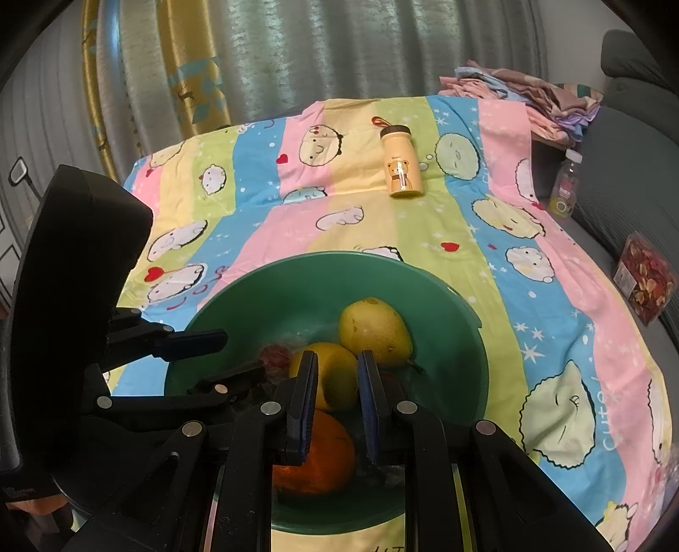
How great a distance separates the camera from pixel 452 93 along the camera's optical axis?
19.25 inches

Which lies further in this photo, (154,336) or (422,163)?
(422,163)

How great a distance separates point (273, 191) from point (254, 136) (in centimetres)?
15.3

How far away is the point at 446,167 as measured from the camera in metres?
0.483

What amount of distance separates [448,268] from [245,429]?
299mm

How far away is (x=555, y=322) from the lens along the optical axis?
0.225 meters

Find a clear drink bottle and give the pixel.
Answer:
[567,182]

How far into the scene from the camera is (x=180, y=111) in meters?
0.754

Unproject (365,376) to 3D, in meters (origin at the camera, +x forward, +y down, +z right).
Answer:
(0.101, 0.034, 0.011)

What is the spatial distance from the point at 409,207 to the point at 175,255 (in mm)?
447

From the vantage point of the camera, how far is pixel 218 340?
0.169 metres

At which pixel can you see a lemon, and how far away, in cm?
[335, 374], 16.6 cm

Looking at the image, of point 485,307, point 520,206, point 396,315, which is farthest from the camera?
point 520,206

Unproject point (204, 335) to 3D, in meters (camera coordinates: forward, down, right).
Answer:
(0.158, 0.030, -0.089)

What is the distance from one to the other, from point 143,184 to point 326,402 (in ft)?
2.589

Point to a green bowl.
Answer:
(296, 289)

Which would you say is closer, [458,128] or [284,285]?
[284,285]

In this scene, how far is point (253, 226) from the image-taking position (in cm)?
45.9

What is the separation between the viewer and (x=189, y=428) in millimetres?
64

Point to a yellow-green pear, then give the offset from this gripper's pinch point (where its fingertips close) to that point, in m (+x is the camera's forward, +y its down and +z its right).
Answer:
[374, 331], offset (0.063, -0.006, 0.026)

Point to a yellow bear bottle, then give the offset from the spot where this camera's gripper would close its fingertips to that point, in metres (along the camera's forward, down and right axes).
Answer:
(399, 163), offset (0.302, -0.269, 0.112)

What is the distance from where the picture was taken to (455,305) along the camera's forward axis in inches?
6.59
